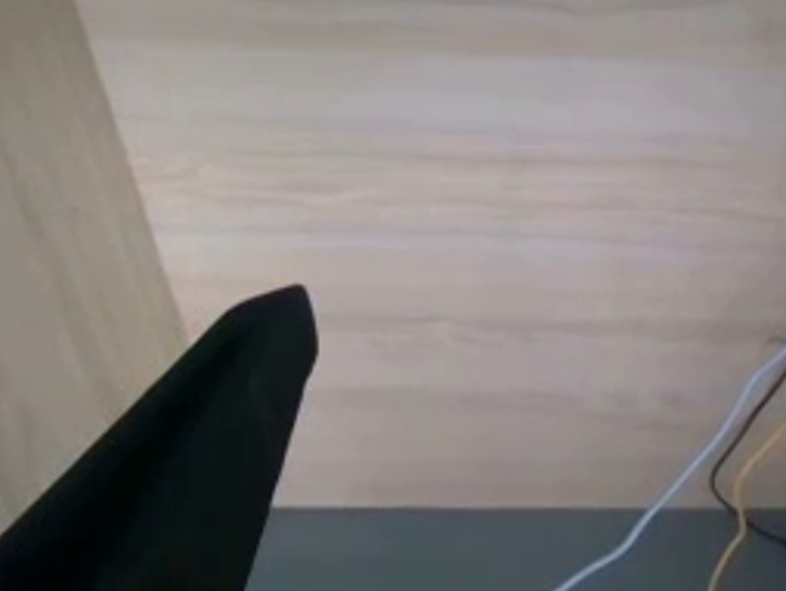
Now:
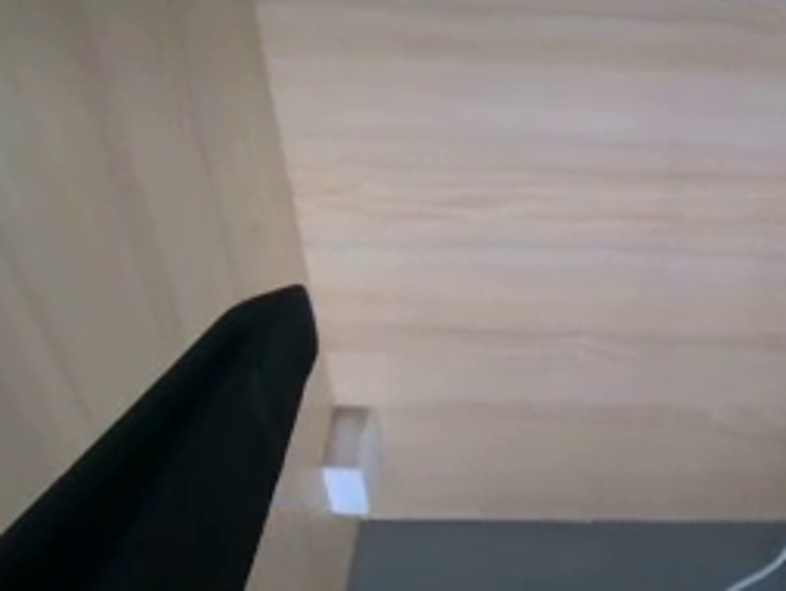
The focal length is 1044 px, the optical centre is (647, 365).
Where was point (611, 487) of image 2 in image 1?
[493, 473]
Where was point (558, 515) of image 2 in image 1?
[444, 500]
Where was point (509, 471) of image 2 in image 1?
[388, 456]
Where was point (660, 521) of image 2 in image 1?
[546, 507]
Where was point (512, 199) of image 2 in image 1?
[352, 182]
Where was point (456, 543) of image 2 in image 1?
[340, 527]
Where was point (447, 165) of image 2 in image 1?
[283, 148]
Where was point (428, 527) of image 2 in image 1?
[314, 511]
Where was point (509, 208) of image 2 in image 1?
[351, 191]
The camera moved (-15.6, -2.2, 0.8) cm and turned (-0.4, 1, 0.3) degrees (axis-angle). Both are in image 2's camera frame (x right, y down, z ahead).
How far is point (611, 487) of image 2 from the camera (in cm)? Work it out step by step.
Same point in image 1: (493, 473)
Lens distortion: small
With the camera's turn undone = (493, 473) rotated by (0.4, -1, -0.3) degrees = (475, 467)
Shift in x = 475 - 611 = -136 px
Pixels from centre = 475 - 647 = -172 px
Depth = (focal length · move right - pixels from centre · move ahead) / shift = (1044 · (-15.6) - (-172) · 0.8) / (-136) = (-16286.4 - (-137.6)) / (-136) = -16148.8 / (-136) = 118.7 cm
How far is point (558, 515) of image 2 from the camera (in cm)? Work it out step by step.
Same point in image 1: (444, 500)
Lens distortion: small
With the camera's turn undone = (444, 500) rotated by (0.4, -1, -0.3) degrees = (426, 494)
Shift in x = 426 - 558 = -132 px
Pixels from centre = 426 - 647 = -221 px
Depth = (focal length · move right - pixels from centre · move ahead) / shift = (1044 · (-15.6) - (-221) · 0.8) / (-132) = (-16286.4 - (-176.8)) / (-132) = -16109.6 / (-132) = 122.0 cm
